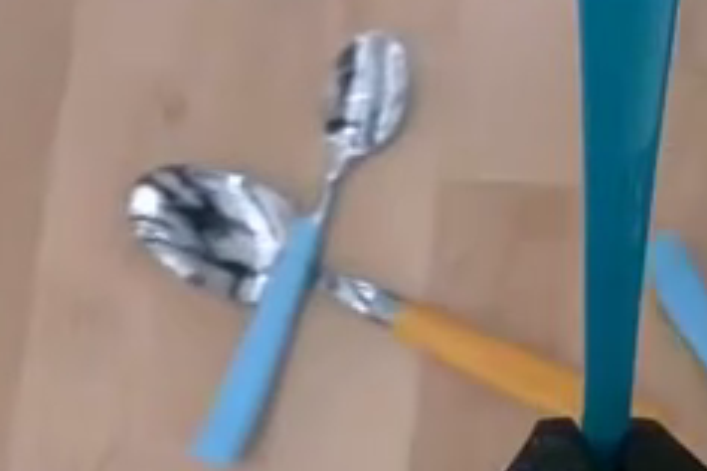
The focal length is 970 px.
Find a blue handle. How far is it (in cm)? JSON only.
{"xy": [255, 371], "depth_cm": 32.2}
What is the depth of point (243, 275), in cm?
32.1
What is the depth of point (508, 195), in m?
0.332
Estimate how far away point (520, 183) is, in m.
0.333
